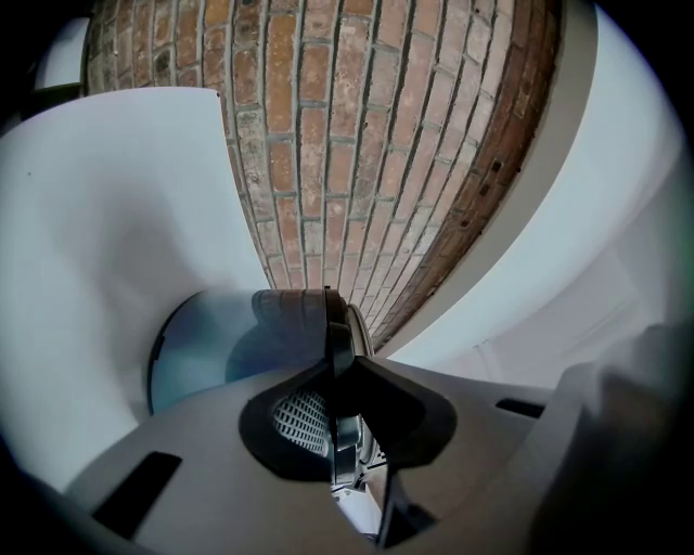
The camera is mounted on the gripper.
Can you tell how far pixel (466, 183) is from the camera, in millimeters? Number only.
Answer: 335
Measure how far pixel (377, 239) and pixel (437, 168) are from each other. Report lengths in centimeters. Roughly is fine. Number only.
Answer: 24
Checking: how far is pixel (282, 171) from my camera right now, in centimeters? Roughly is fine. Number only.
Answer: 29
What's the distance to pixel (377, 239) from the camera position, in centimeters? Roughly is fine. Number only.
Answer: 46
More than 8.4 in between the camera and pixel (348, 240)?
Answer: Yes.
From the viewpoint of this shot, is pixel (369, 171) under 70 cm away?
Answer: Yes.
